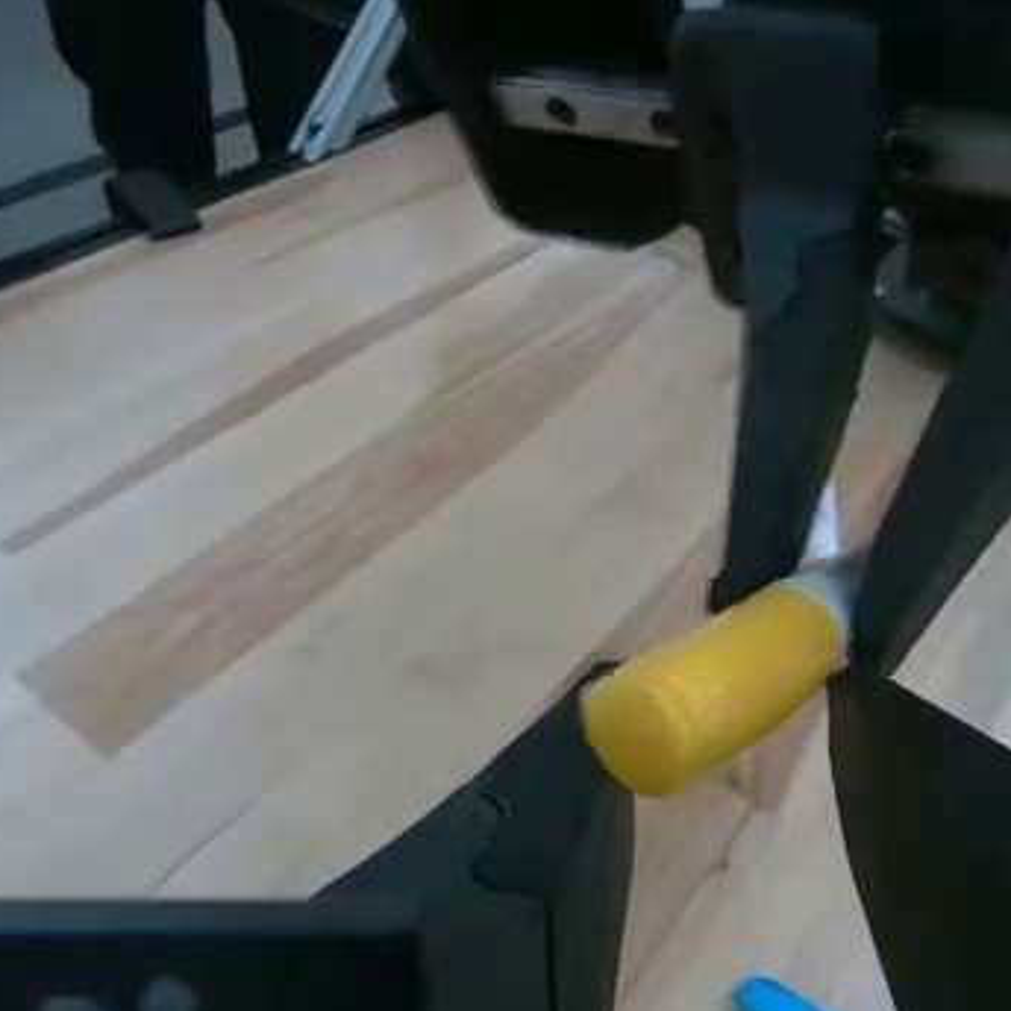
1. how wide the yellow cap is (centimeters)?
1.2
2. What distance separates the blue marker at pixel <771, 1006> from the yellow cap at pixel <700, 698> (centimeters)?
20.5
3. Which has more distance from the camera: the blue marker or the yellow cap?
blue marker
